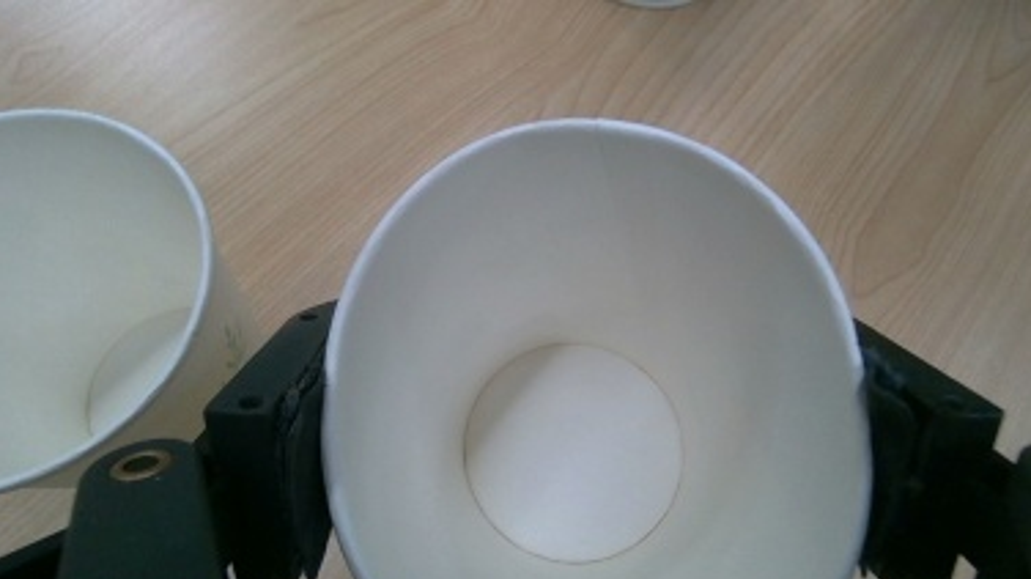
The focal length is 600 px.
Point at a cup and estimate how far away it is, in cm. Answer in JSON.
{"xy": [596, 432], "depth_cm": 13.5}
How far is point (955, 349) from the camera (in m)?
0.197
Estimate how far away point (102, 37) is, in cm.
22.1
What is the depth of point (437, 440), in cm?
11.4
